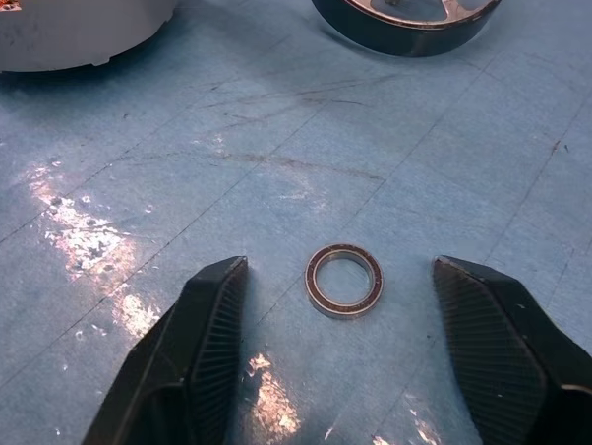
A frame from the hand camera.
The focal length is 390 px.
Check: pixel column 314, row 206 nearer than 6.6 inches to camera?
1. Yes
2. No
1. Yes
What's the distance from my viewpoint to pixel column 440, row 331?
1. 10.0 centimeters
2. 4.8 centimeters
1. 10.0 centimeters
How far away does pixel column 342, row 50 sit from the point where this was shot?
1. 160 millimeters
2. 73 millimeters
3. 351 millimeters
1. 160 millimeters
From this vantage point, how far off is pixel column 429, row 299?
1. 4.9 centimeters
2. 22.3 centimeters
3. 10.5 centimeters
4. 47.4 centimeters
3. 10.5 centimeters
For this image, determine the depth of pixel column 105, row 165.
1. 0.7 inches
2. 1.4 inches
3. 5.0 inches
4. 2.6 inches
3. 5.0 inches
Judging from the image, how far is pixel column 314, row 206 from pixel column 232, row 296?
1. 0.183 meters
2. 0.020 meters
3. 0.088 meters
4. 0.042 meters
4. 0.042 meters
